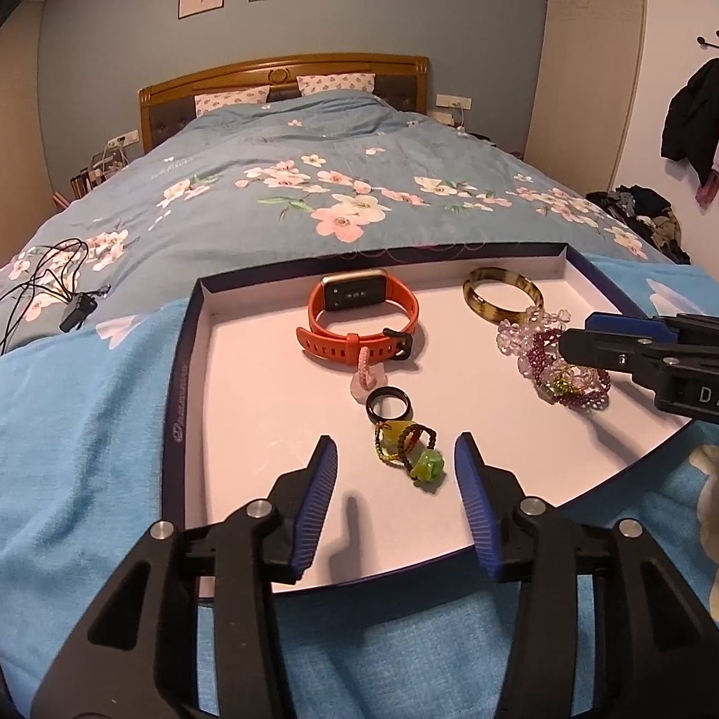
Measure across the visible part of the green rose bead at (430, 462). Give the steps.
Real size ~ 1.5 cm
Endpoints: (419, 481), (438, 451)
Size in pixels = sqrt((438 - 419)**2 + (481 - 451)**2) = 36 px
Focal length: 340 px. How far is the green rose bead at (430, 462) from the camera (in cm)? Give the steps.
Depth = focal length * real size / size in pixels = 340 * 1.5 / 36 = 14.2 cm
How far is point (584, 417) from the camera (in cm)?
17.2
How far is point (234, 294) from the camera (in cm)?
20.3
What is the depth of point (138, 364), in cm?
16.8
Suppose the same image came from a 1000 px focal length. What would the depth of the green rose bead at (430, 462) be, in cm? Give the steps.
Depth = focal length * real size / size in pixels = 1000 * 1.5 / 36 = 41.7 cm
